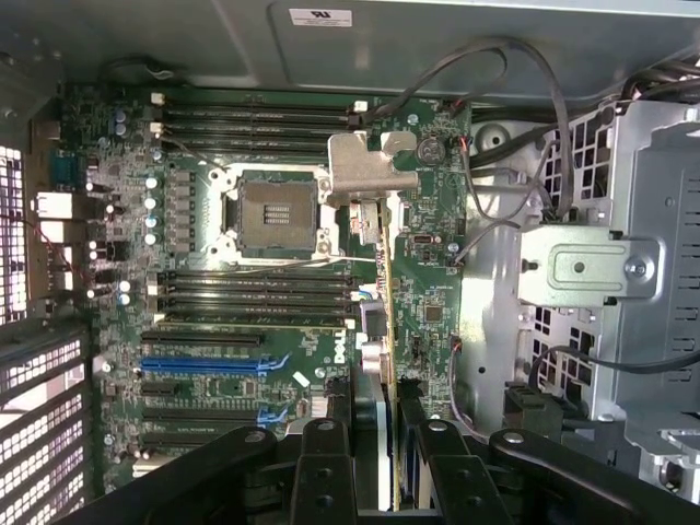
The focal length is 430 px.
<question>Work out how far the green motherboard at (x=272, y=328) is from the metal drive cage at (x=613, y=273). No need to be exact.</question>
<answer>Approx. 0.23m</answer>
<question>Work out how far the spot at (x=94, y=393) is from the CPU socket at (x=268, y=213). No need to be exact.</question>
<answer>Approx. 0.20m</answer>
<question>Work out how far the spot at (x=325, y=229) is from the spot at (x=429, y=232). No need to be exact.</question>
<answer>Approx. 0.08m</answer>
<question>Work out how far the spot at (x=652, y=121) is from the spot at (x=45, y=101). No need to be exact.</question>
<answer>Approx. 0.37m</answer>
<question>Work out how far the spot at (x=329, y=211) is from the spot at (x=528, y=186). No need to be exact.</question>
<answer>Approx. 0.16m</answer>
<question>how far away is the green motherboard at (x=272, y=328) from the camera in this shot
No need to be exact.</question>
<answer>Approx. 0.33m</answer>
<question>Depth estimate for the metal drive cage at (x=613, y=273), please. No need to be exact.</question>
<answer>Approx. 0.25m</answer>
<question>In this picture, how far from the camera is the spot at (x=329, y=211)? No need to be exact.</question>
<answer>Approx. 0.32m</answer>
